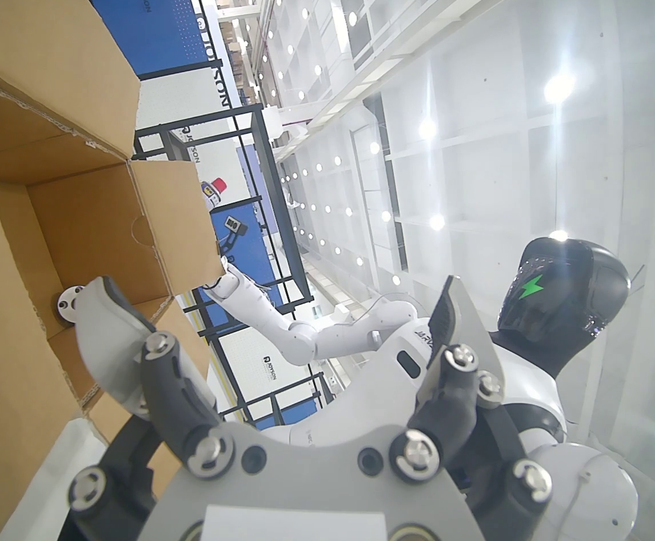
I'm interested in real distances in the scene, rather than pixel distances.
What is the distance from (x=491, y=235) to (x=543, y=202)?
74.4cm

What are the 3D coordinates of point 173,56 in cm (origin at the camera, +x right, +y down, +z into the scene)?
(-142.8, -199.4, 234.5)

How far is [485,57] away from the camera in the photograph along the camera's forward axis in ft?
9.553

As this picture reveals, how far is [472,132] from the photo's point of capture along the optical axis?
11.062 ft

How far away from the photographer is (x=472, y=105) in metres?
3.255

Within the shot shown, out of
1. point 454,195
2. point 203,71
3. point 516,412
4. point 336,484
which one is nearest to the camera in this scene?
point 336,484

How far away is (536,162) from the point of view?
9.295ft

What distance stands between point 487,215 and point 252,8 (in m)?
6.389

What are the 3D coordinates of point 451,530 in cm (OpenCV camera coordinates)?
(2.4, 5.0, 5.0)

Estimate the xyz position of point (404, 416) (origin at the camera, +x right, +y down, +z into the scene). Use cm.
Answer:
(12.1, 22.7, 43.1)

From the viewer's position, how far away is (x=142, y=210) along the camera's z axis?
42.2 centimetres

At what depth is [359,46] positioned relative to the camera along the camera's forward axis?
4.413m

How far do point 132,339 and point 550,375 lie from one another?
2.141 feet

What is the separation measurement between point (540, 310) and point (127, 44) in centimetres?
351.6

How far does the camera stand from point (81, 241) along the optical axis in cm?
41.0

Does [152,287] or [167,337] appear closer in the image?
[167,337]

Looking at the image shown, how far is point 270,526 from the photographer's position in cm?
4.9

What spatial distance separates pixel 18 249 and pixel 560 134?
12.060ft

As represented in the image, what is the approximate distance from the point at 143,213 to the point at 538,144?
358.2 centimetres

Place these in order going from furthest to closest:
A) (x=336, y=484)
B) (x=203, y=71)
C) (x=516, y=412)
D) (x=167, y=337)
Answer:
(x=203, y=71) > (x=516, y=412) > (x=167, y=337) > (x=336, y=484)

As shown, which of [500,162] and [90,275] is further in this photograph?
[500,162]

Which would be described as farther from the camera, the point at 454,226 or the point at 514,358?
the point at 454,226

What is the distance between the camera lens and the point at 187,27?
2.311m
